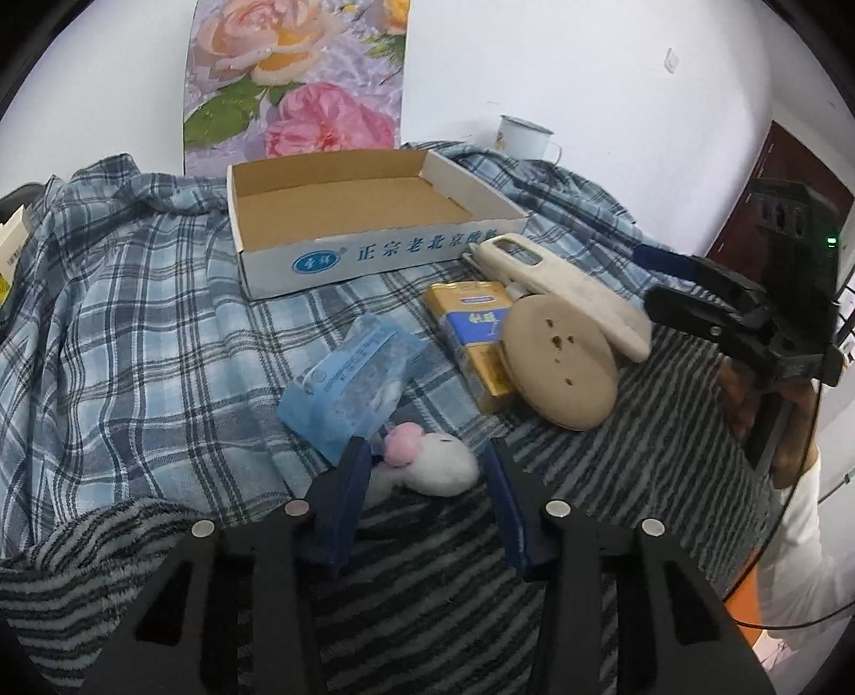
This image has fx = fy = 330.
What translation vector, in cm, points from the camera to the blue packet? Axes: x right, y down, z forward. (-3.1, 1.3, 13.1)
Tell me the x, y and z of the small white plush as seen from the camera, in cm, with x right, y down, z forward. (0.2, 3.6, 11.0)
